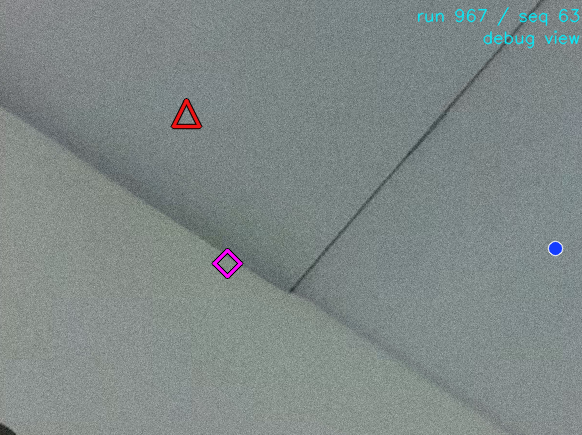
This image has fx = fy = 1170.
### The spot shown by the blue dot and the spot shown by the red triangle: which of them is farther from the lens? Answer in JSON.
{"result": "spot shown by the blue dot"}

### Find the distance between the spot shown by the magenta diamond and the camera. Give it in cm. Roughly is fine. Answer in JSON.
{"result_cm": 92}

